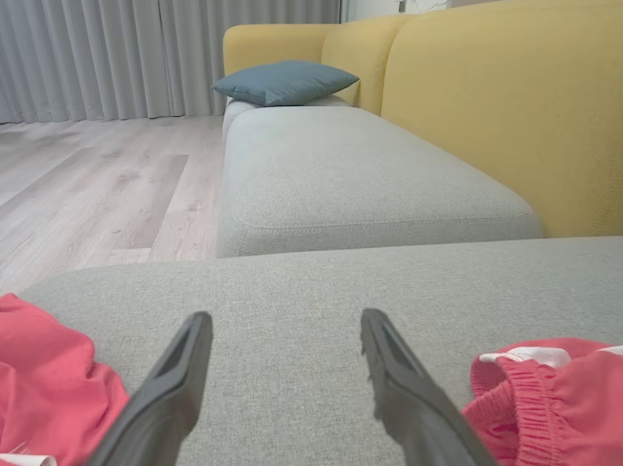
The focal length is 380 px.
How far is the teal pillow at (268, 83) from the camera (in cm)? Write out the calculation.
Actual size ~ 61.9 cm
Opposite edges: (215, 83), (354, 83)
Size in pixels = 354 - 215 = 139 px
Depth = focal length * actual size / size in pixels = 380 * 61.9 / 139 = 169.2 cm
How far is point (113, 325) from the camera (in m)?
0.336
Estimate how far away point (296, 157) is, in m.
0.815
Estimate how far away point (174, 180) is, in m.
1.879
